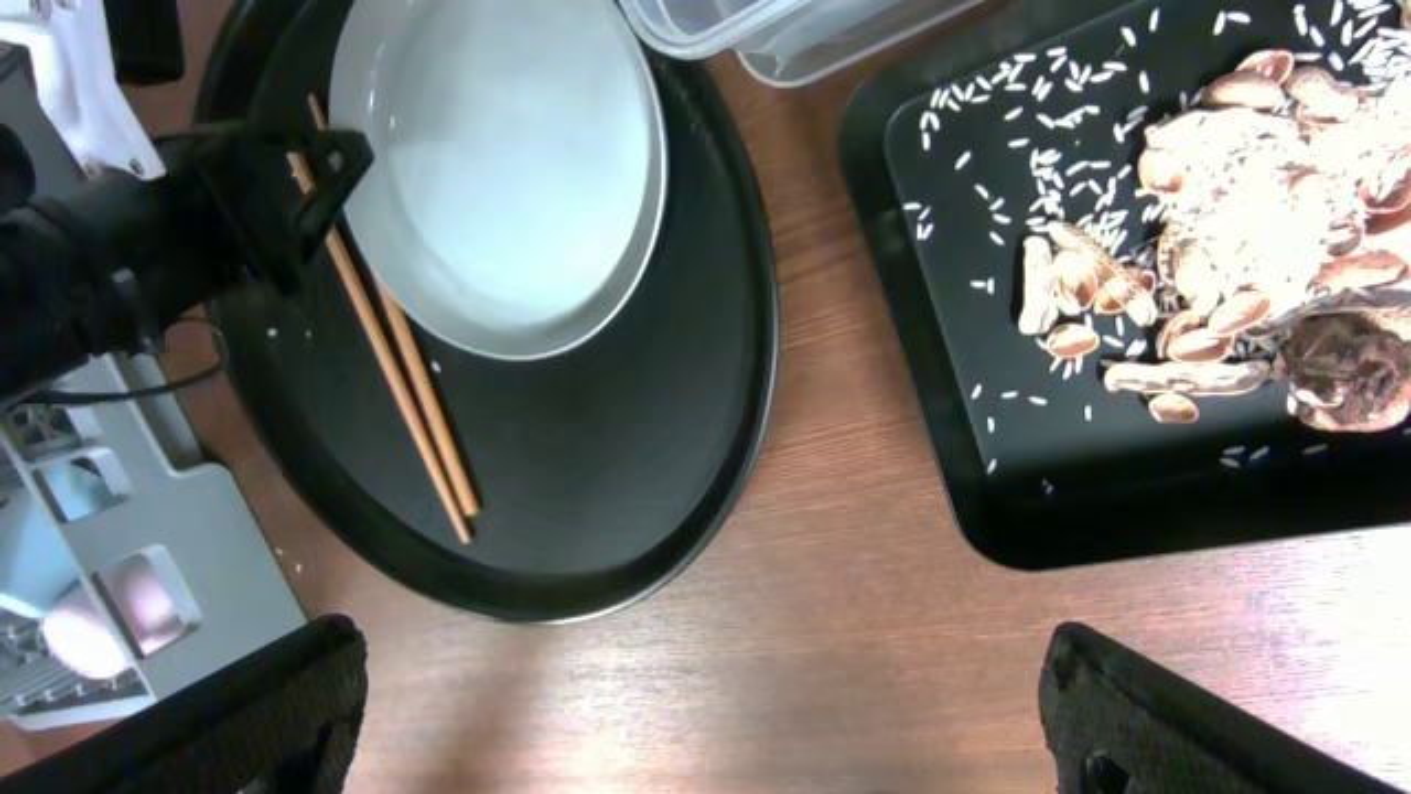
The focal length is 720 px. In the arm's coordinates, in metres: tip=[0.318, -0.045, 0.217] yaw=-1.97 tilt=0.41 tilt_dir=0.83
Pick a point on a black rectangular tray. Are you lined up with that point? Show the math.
Black rectangular tray: at (1114, 486)
Going straight down, the gripper lands at: (901, 348)
Gap right in the picture ≈ 0.083 m
Gap up in the picture ≈ -0.053 m
Picture right, in the arm's axes = (cos(yaw), sin(yaw)) = (cos(-1.97), sin(-1.97)) = (-0.389, -0.921)
Picture up, in the arm's axes = (-sin(yaw), cos(yaw)) = (0.921, -0.389)
Move = gap right × picture right + gap up × picture up = 0.083 × (-0.389, -0.921) + (-0.053) × (0.921, -0.389) = (-0.081, -0.056) m
New position = tip + move = (0.318, -0.045) + (-0.081, -0.056) = (0.237, -0.101) m
Length of the move = √((-0.081)² + (-0.056)²) = 0.098 m
Lined up (within 0.02 m)? 0.098 ≥ 0.02, so no
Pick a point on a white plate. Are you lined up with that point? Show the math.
White plate: at (492, 89)
Going straight down, the gripper lands at: (901, 348)
Gap right in the picture ≈ -0.197 m
Gap up in the picture ≈ 0.101 m
Picture right, in the arm's axes = (cos(yaw), sin(yaw)) = (cos(-1.97), sin(-1.97)) = (-0.389, -0.921)
Picture up, in the arm's axes = (-sin(yaw), cos(yaw)) = (0.921, -0.389)
Move = gap right × picture right + gap up × picture up = -0.197 × (-0.389, -0.921) + 0.101 × (0.921, -0.389) = (0.170, 0.142) m
New position = tip + move = (0.318, -0.045) + (0.170, 0.142) = (0.488, 0.097) m
Length of the move = √(0.170² + 0.142²) = 0.222 m
Lined up (within 0.02 m)? 0.222 ≥ 0.02, so no
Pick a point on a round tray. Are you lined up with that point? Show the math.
Round tray: at (609, 433)
Going straight down, the gripper lands at: (901, 348)
Gap right in the picture ≈ -0.142 m
Gap up in the picture ≈ -0.063 m
Picture right, in the arm's axes = (cos(yaw), sin(yaw)) = (cos(-1.97), sin(-1.97)) = (-0.389, -0.921)
Picture up, in the arm's axes = (-sin(yaw), cos(yaw)) = (0.921, -0.389)
Move = gap right × picture right + gap up × picture up = -0.142 × (-0.389, -0.921) + (-0.063) × (0.921, -0.389) = (-0.003, 0.155) m
New position = tip + move = (0.318, -0.045) + (-0.003, 0.155) = (0.315, 0.110) m
Length of the move = √((-0.003)² + 0.155²) = 0.155 m
Lined up (within 0.02 m)? 0.155 ≥ 0.02, so no
